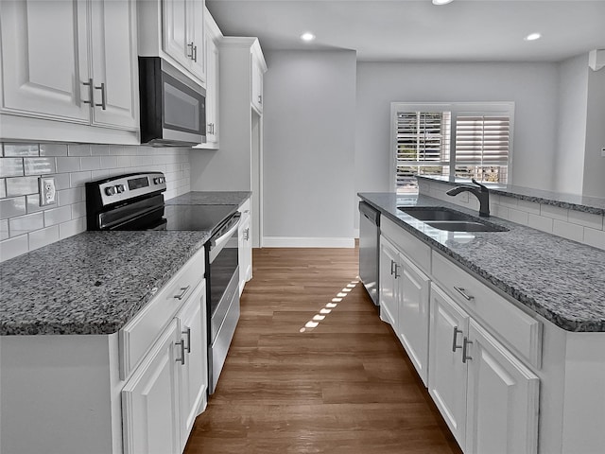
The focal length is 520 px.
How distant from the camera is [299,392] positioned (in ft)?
8.36

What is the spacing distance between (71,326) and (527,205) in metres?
2.10

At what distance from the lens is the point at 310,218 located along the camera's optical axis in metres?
6.62

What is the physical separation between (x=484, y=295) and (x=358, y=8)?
3.79 m

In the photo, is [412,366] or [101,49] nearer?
[101,49]

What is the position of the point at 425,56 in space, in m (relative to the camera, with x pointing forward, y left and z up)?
(6.82, -1.62, 2.24)

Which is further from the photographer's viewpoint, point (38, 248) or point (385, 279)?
point (385, 279)

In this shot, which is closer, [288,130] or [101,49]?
[101,49]

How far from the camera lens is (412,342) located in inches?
101

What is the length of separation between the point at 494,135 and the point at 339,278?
12.6 feet

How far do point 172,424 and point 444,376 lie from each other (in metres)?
1.03

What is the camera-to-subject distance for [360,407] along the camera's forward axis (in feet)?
7.88

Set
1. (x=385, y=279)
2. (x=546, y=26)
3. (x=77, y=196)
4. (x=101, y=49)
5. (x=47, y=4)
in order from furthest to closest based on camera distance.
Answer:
(x=546, y=26) > (x=385, y=279) > (x=77, y=196) > (x=101, y=49) > (x=47, y=4)

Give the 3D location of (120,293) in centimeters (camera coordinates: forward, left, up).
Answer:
(127, 44, -16)

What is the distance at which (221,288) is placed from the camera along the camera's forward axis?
8.52ft

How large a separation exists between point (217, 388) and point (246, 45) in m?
3.22

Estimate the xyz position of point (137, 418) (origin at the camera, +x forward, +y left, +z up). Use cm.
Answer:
(122, 39, -45)

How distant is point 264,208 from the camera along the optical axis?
660 cm

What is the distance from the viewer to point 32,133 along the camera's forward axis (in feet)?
4.30

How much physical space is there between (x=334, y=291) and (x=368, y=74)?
391 cm

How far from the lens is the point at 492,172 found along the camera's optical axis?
24.5 ft

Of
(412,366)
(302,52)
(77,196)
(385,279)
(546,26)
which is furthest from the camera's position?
(302,52)

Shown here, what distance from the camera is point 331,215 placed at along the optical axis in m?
6.60
